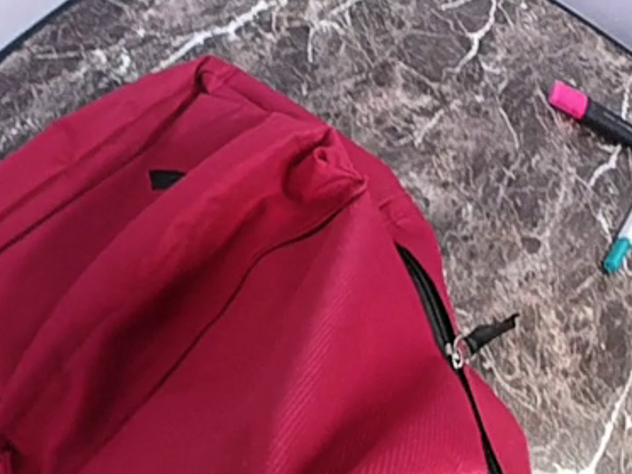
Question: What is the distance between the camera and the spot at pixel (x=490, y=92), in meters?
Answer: About 0.494 m.

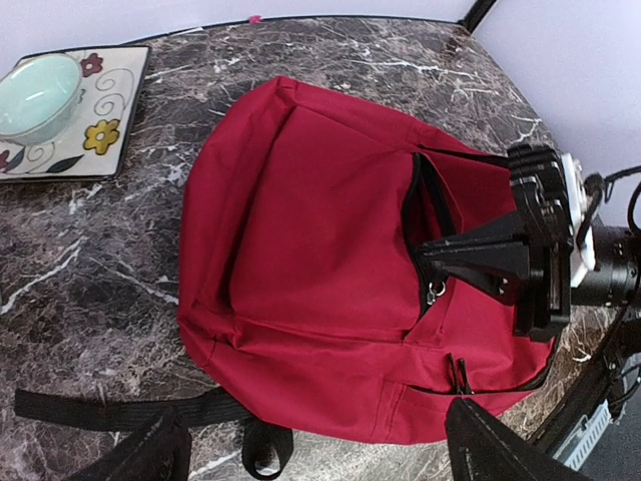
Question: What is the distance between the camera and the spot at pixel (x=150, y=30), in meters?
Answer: About 0.412 m.

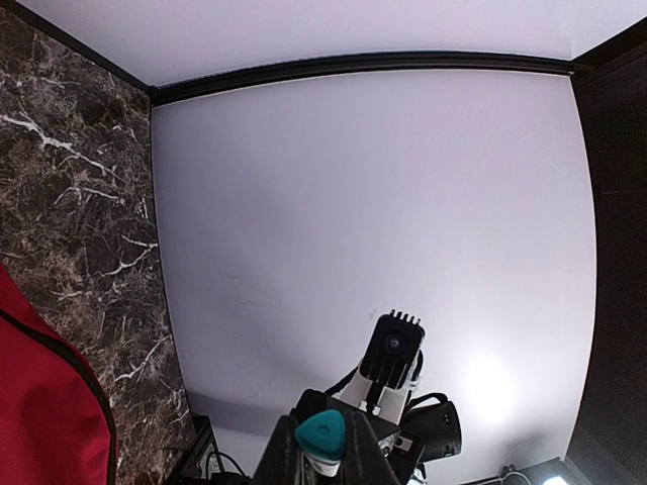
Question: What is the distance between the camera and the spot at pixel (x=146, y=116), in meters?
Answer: About 0.579 m.

